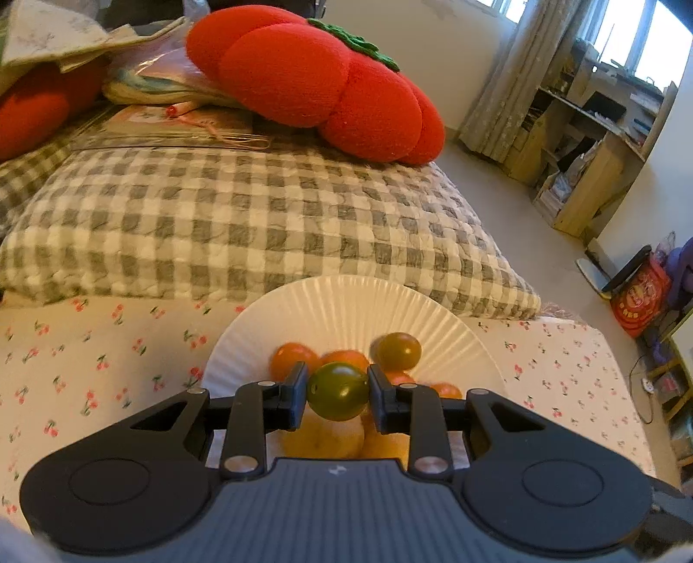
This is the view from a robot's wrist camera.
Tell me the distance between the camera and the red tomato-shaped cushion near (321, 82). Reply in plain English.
The distance between the lens and the red tomato-shaped cushion near (321, 82) is 255mm.
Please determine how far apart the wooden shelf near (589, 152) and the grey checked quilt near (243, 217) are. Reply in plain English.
Straight-line distance, the wooden shelf near (589, 152) to the grey checked quilt near (243, 217): 1801mm.
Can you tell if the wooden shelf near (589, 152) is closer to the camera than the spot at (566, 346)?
No
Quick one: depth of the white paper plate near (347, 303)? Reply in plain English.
Along the camera's viewing axis, the white paper plate near (347, 303) is 241mm out.
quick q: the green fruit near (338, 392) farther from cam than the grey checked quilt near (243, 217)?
No
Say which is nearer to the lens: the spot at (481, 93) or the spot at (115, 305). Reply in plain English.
Out of the spot at (481, 93) and the spot at (115, 305), closest to the camera is the spot at (115, 305).
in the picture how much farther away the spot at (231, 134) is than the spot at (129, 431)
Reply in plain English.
From the viewpoint, the spot at (231, 134) is farther than the spot at (129, 431) by approximately 247mm.
